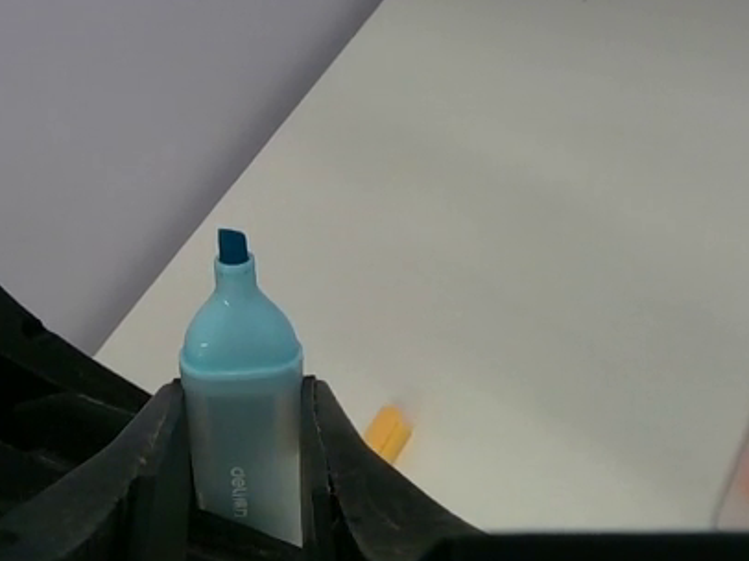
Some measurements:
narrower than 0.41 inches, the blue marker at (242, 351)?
No
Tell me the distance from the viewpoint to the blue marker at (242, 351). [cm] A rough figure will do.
14 centimetres
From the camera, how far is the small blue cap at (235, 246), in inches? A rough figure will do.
6 inches
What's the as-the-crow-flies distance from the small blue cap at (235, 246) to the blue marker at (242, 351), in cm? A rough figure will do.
2 centimetres
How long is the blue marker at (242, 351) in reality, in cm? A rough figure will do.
6 centimetres
